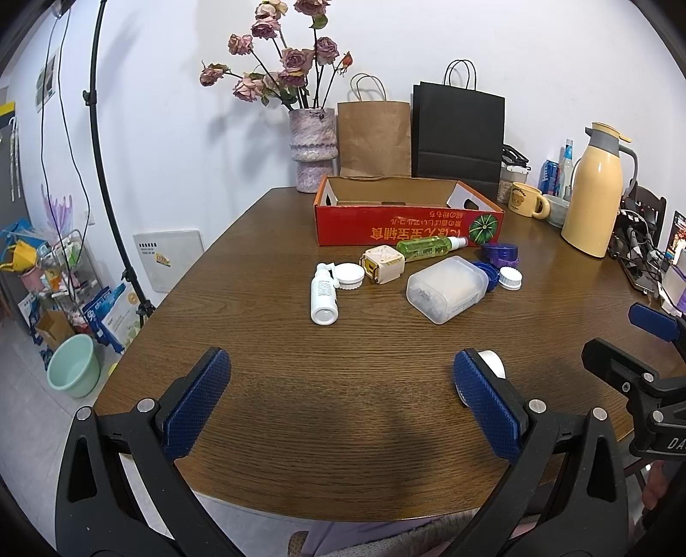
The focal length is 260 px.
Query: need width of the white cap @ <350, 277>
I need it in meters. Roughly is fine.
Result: approx. 0.04 meters
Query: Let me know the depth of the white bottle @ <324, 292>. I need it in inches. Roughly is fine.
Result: approx. 11 inches
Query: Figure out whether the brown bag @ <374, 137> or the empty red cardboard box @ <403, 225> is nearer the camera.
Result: the empty red cardboard box
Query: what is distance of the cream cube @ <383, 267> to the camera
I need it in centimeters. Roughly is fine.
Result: approx. 32 centimeters
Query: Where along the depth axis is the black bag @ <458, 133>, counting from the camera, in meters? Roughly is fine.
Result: approx. 0.58 meters
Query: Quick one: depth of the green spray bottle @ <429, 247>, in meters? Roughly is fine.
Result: approx. 0.38 meters
